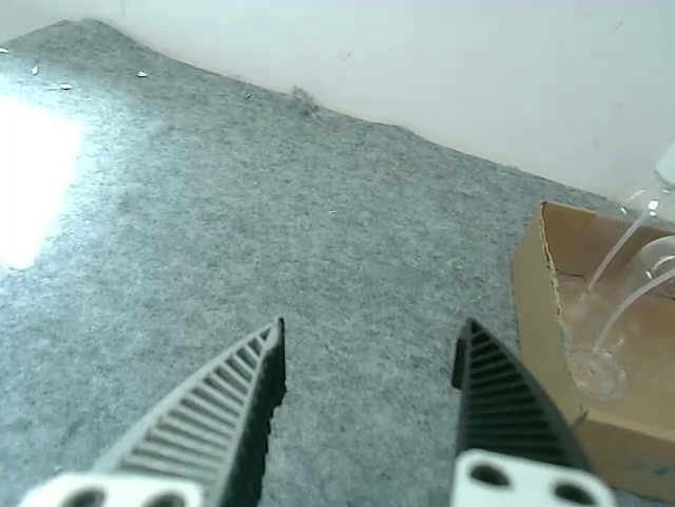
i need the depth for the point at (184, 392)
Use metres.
0.093 m from the camera.
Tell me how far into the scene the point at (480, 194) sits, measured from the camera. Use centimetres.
Close to 39.9 cm.
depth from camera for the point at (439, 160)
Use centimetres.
The camera is 42.7 cm from the point at (439, 160).
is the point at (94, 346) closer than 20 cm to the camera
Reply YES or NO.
NO
